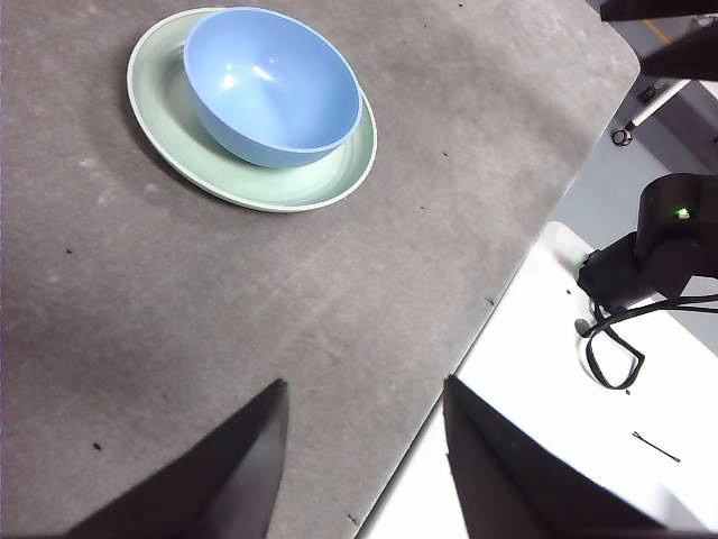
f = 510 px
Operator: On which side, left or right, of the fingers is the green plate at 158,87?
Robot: Left
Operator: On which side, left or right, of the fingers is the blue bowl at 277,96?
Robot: Left
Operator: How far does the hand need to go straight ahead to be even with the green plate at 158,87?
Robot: 31.2 cm
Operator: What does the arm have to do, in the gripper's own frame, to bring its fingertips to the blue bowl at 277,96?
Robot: Left 7.9 cm, up 5.7 cm and forward 36.3 cm
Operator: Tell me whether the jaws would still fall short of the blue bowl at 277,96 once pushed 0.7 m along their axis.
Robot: No
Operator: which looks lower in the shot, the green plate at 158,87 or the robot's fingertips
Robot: The robot's fingertips
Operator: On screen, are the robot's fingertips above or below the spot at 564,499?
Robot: Above
